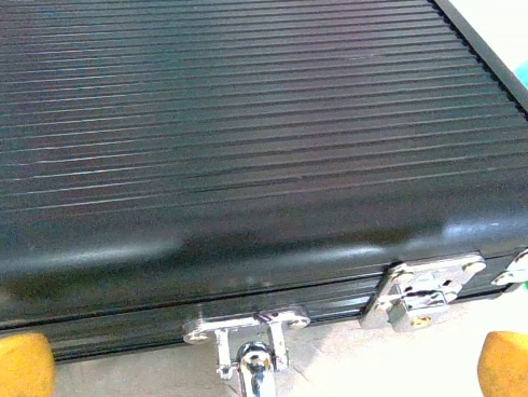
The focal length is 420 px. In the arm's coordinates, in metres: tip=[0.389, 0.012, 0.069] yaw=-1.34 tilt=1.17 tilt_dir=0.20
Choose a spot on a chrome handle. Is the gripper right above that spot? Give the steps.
Chrome handle: pixel (256, 391)
Spot straight below the gripper: (257, 394)
Error right in the picture ≈ 0.000 m
Error up in the picture ≈ 0.001 m
Picture right, in the arm's axes = (cos(yaw), sin(yaw)) = (cos(-1.34), sin(-1.34)) = (0.229, -0.973)
Picture up, in the arm's axes = (-sin(yaw), cos(yaw)) = (0.973, 0.229)
Move = error right * picture right + error up * picture up = 0.000 * (0.229, -0.973) + 0.001 * (0.973, 0.229) = (0.001, 0.000) m
Target = tip + move = (0.389, 0.012) + (0.001, 0.000) = (0.390, 0.012) m
Length of the move = sqrt(0.001^2 + 0.000^2) = 0.001 m
Lined up (within 0.02 m)? 0.001 < 0.02, so yes
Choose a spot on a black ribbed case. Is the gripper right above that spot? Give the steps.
Black ribbed case: pixel (224, 110)
Spot straight below the gripper: (257, 394)
Error right in the picture ≈ -0.011 m
Error up in the picture ≈ 0.065 m
Picture right, in the arm's axes = (cos(yaw), sin(yaw)) = (cos(-1.34), sin(-1.34)) = (0.229, -0.973)
Picture up, in the arm's axes = (-sin(yaw), cos(yaw)) = (0.973, 0.229)
Move = error right * picture right + error up * picture up = -0.011 * (0.229, -0.973) + 0.065 * (0.973, 0.229) = (0.061, 0.026) m
Target = tip + move = (0.389, 0.012) + (0.061, 0.026) = (0.450, 0.038) m
Length of the move = sqrt(0.061^2 + 0.026^2) = 0.066 m
Lined up (within 0.02 m)? 0.066 >= 0.02, so no
